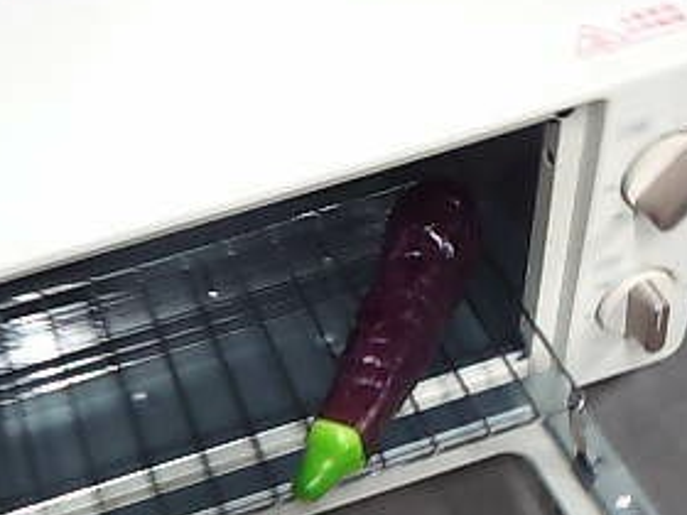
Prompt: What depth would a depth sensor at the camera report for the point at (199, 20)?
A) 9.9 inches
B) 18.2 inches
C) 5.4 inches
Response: B)

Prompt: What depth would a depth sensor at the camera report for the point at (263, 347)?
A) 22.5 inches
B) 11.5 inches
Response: A)

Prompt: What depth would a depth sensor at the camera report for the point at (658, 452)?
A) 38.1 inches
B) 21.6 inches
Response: B)

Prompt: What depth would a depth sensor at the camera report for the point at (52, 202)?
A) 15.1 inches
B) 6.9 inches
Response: A)

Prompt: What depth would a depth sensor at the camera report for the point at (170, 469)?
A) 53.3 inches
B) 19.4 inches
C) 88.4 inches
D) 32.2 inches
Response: B)

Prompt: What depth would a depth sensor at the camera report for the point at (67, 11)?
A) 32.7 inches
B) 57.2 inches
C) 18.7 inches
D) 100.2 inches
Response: C)

